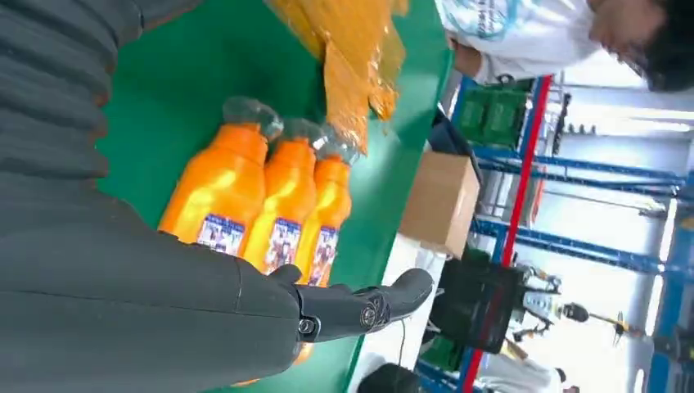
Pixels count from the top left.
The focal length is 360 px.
depth of the spot at x=358, y=142
A) 0.293 metres B) 0.917 metres C) 0.166 metres D) 0.518 metres
D
depth of the spot at x=383, y=338
A) 4.137 metres B) 1.948 metres C) 0.432 metres D) 0.917 metres
D
depth of the spot at x=267, y=265
A) 0.166 metres B) 0.251 metres C) 0.379 metres D) 0.110 metres
C
depth of the spot at x=343, y=345
A) 0.732 metres B) 1.078 metres C) 1.587 metres
A
